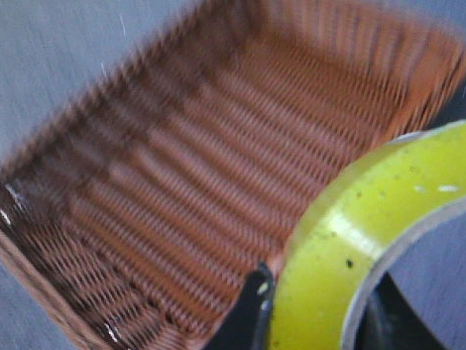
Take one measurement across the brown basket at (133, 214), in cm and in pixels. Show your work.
Real size ≈ 32.8 cm
Edges: (47, 311), (358, 0)
Size in pixels = sqrt((358 - 47)^2 + (311 - 0)^2) = 440 px
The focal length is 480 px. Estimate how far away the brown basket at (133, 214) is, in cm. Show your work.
Depth = focal length * real size / size in pixels = 480 * 32.8 / 440 = 35.8 cm
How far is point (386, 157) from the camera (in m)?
0.089
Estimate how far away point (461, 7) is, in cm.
48.0
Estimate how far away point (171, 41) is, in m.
0.421
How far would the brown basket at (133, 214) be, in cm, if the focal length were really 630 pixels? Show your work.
Depth = focal length * real size / size in pixels = 630 * 32.8 / 440 = 47.0 cm
